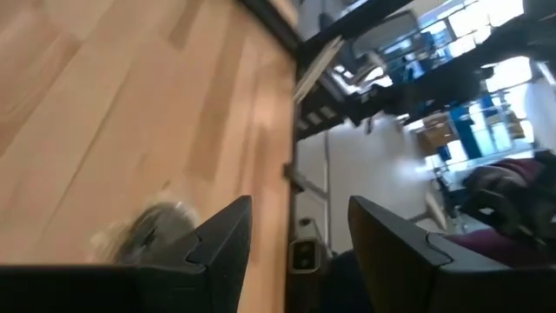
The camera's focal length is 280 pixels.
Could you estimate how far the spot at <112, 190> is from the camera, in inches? 9.6 in
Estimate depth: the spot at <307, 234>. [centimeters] 43.6 cm
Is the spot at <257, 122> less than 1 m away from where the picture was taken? Yes
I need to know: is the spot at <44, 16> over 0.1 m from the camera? Yes
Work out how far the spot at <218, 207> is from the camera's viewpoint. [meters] 0.330 m
